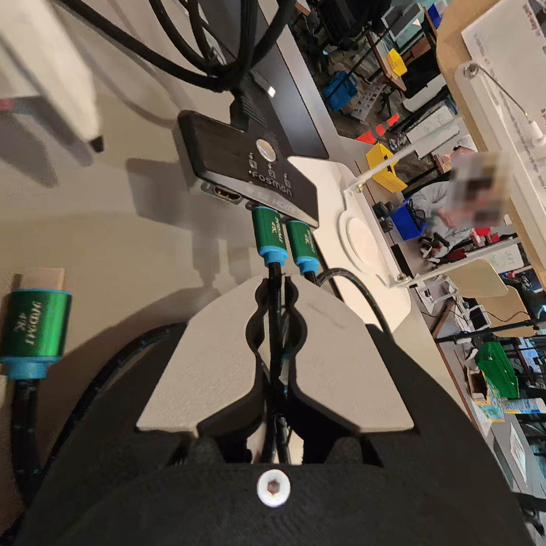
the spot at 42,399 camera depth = 4 inches
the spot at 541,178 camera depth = 10 inches
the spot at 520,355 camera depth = 113 inches
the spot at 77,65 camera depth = 4 inches
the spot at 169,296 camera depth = 7 inches
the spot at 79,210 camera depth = 6 inches
